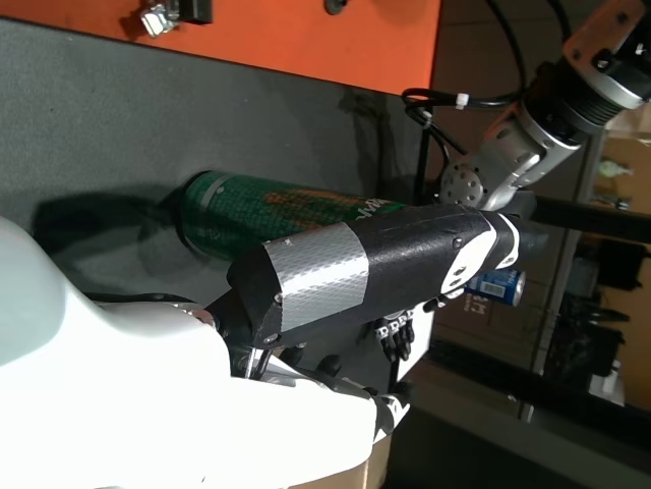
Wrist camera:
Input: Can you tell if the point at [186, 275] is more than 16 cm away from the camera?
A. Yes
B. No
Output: A
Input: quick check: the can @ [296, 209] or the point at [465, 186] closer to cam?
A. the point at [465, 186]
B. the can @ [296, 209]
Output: B
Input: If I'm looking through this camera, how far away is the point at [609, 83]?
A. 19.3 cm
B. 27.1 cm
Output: B
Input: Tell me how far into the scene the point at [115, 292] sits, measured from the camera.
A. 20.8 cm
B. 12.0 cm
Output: A
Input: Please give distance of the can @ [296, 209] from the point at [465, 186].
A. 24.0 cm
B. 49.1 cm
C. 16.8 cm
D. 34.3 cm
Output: A
